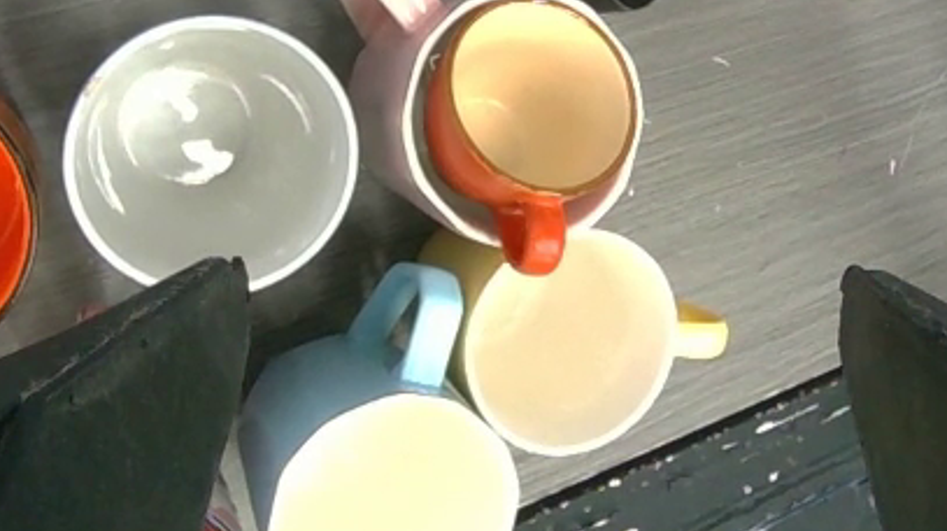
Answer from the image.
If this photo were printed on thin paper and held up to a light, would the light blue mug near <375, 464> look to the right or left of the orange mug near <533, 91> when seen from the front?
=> left
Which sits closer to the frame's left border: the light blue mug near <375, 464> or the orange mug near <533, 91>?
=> the light blue mug
